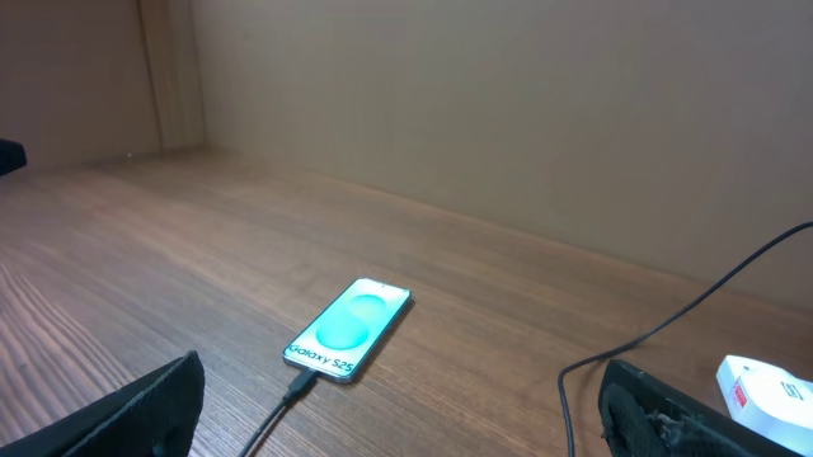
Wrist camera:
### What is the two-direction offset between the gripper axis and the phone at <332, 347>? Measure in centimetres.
left 6.4 cm; down 17.8 cm

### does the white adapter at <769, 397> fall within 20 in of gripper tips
yes

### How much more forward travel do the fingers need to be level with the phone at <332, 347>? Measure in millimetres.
approximately 216 mm

